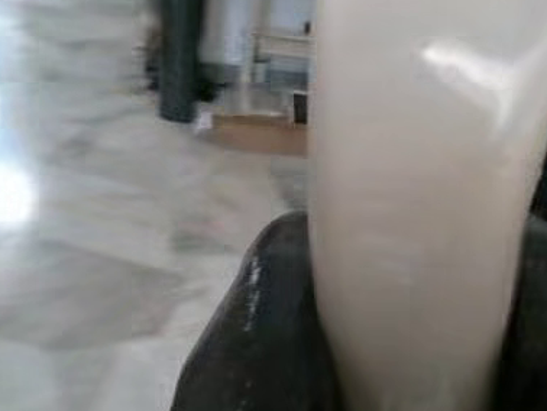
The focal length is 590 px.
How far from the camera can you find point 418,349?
6.0 cm

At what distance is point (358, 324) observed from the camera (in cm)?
6.1

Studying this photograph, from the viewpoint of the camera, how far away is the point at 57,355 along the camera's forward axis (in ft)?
3.443

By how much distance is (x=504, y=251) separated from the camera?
0.058m

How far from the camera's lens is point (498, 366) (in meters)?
0.063
